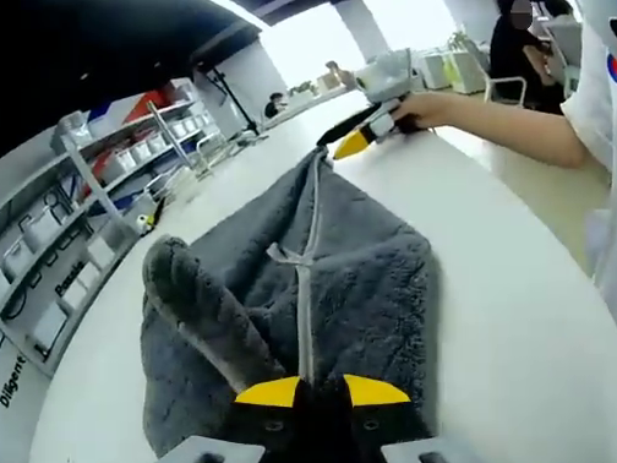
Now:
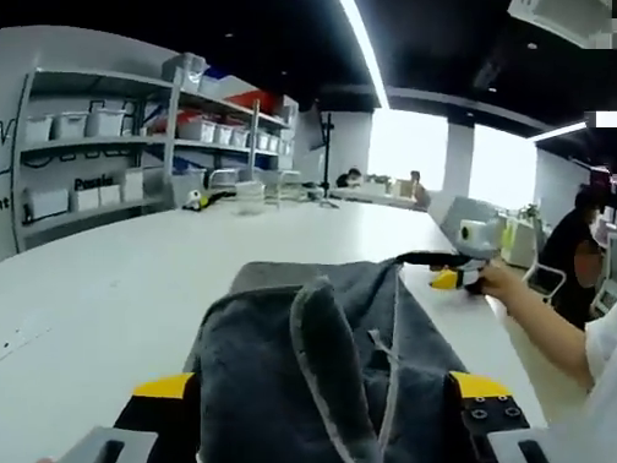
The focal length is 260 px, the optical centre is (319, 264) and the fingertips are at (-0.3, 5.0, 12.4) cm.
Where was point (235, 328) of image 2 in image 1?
[153, 328]
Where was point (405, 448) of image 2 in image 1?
[346, 369]
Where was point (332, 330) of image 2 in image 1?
[188, 290]
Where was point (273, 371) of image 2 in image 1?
[182, 351]
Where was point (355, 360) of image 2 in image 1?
[225, 301]
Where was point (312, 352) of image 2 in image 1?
[186, 319]
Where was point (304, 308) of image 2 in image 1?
[154, 283]
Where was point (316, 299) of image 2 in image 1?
[157, 266]
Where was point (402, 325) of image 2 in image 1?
[328, 214]
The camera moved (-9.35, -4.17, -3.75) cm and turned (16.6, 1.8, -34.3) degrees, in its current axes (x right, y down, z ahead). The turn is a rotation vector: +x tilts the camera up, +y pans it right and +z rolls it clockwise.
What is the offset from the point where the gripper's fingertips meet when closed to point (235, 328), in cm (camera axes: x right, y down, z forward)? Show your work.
In image 1: (153, 328)
Lens distortion: too large to triangulate
Depth ≈ 20.1 cm
Right of the camera ≈ -6.9 cm
Down from the camera ≈ 5.3 cm
From the fingertips = (right, down, depth) − fingertips = (-6.9, 5.3, 20.1) − (-0.3, 5.0, 12.4) = (-6.6, 0.3, 7.7) cm
Between the fingers? no
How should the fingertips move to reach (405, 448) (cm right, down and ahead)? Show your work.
In image 1: (346, 369)
Lens distortion: too large to triangulate
Depth ≈ 13.2 cm
Right of the camera ≈ 5.6 cm
Down from the camera ≈ 12.1 cm
From the fingertips = (right, down, depth) − fingertips = (5.6, 12.1, 13.2) − (-0.3, 5.0, 12.4) = (5.9, 7.1, 0.8) cm
Between the fingers? no
